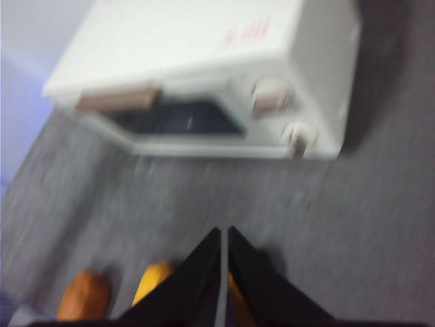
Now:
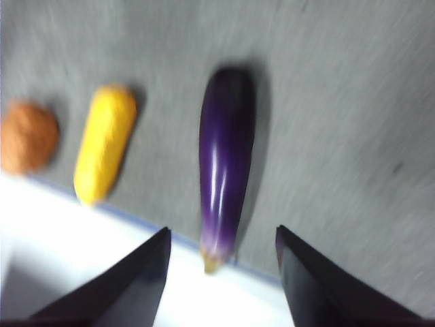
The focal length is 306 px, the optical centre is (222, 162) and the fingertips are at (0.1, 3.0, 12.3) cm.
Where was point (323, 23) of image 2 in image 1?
[323, 220]
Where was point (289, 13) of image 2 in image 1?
[296, 211]
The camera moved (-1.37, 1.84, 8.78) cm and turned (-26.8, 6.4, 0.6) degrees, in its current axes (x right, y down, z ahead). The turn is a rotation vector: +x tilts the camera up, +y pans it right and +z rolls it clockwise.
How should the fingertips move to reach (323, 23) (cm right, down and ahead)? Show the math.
Match in image 1: (323, 220)
Lens distortion: small
Corrected for the turn = (323, 220) rotated by (26.8, -6.4, -0.6) degrees = (287, 73)
Parallax in y = 73 - 23 = 50 px
Pixels from centre = 73 - 162 = -89 px
Depth = (focal length * move down - pixels from centre * move ahead) / parallax = (306 * 1.84 - (-89) * 8.78) / 50 = (563.04 - (-781.42)) / 50 = 1344.46 / 50 = 26.9 cm
Right of the camera: about 8.7 cm
Down from the camera: about -12.1 cm
Offset = (right, down, depth) - fingertips = (8.7, -12.1, 26.9) - (0.1, 3.0, 12.3) = (8.6, -15.1, 14.6) cm
Between the fingers? no
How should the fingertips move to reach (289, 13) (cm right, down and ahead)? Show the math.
Match in image 1: (296, 211)
Lens distortion: small
Corrected for the turn = (296, 211) rotated by (26.8, -6.4, -0.6) degrees = (262, 64)
Parallax in y = 64 - 13 = 51 px
Pixels from centre = 64 - 162 = -98 px
Depth = (focal length * move down - pixels from centre * move ahead) / parallax = (306 * 1.84 - (-98) * 8.78) / 51 = (563.04 - (-860.44)) / 51 = 1423.48 / 51 = 27.9 cm
Right of the camera: about 6.0 cm
Down from the camera: about -13.4 cm
Offset = (right, down, depth) - fingertips = (6.0, -13.4, 27.9) - (0.1, 3.0, 12.3) = (5.9, -16.4, 15.6) cm
Between the fingers? no
